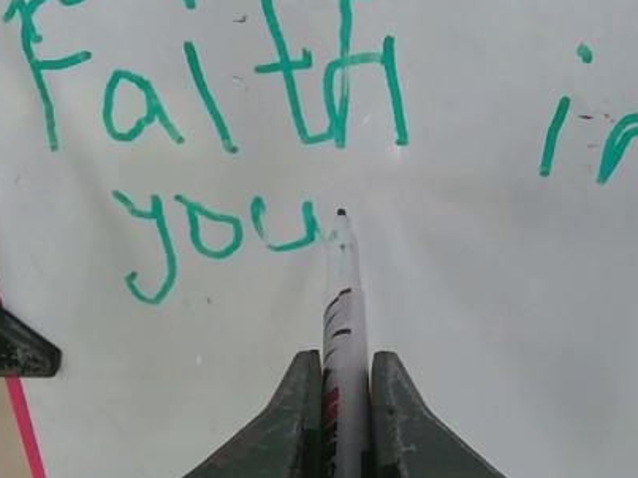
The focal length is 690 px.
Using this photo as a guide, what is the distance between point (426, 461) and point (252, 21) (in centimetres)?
14.7

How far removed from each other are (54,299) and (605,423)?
0.210 metres

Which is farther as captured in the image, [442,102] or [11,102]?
[11,102]

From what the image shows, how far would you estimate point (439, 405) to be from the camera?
256 millimetres

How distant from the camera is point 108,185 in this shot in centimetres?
23.1

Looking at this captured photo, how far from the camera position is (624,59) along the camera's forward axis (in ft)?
0.602

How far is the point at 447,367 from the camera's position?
246mm

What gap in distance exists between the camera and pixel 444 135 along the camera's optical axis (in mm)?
203

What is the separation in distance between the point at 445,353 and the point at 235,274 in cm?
8.0

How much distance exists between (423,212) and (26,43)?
12.9 centimetres

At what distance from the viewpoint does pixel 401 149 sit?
0.681ft

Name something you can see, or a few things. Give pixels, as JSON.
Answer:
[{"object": "white marker", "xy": [342, 301]}]

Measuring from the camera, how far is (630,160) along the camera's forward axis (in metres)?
0.197

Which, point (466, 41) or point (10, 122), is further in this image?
point (10, 122)

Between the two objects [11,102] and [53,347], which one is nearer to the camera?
[11,102]

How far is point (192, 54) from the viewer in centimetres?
20.4

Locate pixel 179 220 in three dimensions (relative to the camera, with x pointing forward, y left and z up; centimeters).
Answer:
(23.4, 4.6, 0.6)

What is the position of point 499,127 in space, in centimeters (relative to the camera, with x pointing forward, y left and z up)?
(19.9, -5.3, 3.3)
